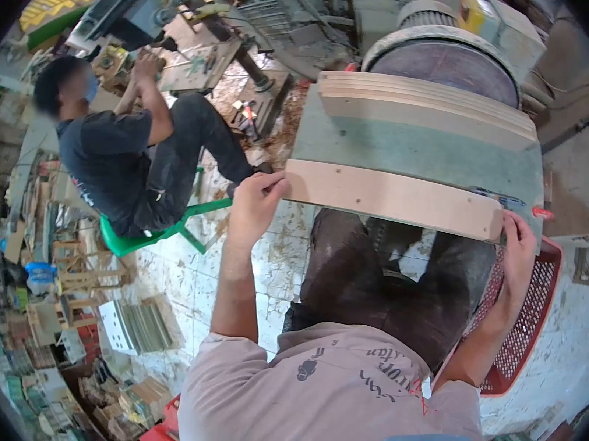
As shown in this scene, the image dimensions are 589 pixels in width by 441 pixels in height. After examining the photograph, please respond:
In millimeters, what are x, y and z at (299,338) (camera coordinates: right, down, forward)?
(10, 238, 413)

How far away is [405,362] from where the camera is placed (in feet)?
0.94

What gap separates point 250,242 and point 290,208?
72.5 centimetres

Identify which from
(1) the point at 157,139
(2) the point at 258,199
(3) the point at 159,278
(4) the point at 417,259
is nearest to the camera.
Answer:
(2) the point at 258,199

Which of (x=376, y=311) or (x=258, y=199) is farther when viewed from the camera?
(x=376, y=311)

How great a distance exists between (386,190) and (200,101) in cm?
61.3

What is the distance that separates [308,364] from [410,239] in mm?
760

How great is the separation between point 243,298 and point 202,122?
0.56 meters

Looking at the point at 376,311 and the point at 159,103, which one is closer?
the point at 376,311

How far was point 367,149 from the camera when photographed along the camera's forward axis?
345mm

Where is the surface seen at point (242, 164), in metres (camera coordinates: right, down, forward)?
(-0.224, -0.242, 0.932)

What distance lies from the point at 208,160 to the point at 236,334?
109.2 centimetres

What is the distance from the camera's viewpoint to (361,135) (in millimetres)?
347

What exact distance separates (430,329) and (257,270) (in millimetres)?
815

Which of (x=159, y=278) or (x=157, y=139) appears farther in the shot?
(x=159, y=278)

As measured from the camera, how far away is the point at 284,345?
41.6 cm

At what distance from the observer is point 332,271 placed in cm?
48.1

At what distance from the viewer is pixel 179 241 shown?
1212 millimetres

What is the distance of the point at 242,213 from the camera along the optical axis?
302mm

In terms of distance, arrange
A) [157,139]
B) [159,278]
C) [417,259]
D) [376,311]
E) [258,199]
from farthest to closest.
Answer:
[159,278] → [417,259] → [157,139] → [376,311] → [258,199]

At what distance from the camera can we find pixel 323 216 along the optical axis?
0.62 metres

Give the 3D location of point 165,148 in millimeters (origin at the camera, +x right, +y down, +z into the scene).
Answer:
(-398, -226, 594)

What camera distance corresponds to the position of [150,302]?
125.2cm
